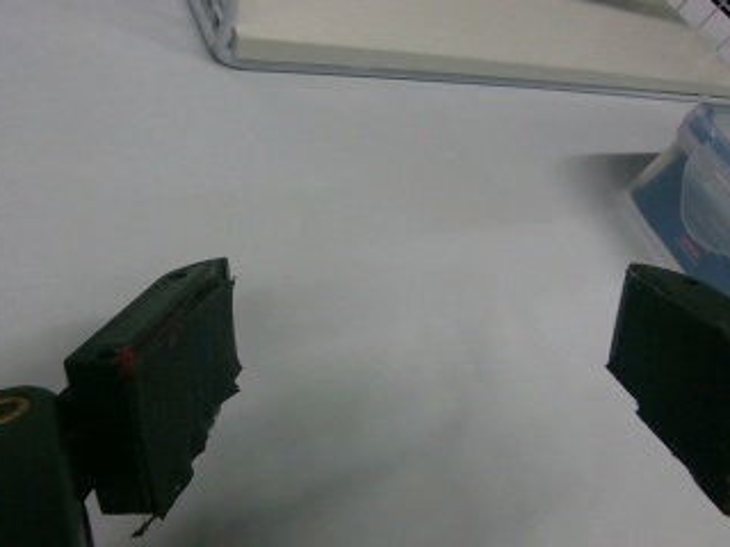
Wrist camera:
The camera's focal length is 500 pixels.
### Out of the spot at (692, 203) and the spot at (692, 301), which one is the farther away?
Options: the spot at (692, 203) | the spot at (692, 301)
the spot at (692, 203)

### Out of the spot at (115, 208) and the spot at (450, 304), which one is the farther away?
Options: the spot at (450, 304) | the spot at (115, 208)
the spot at (450, 304)

### Out of the spot at (637, 96) and the spot at (35, 238), which one is the farther away?
Options: the spot at (35, 238) | the spot at (637, 96)
the spot at (637, 96)

### Tell me how far it is between the spot at (637, 96) and the spot at (692, 301).
Options: 13.7 cm | 28.7 cm | 60.4 cm
28.7 cm

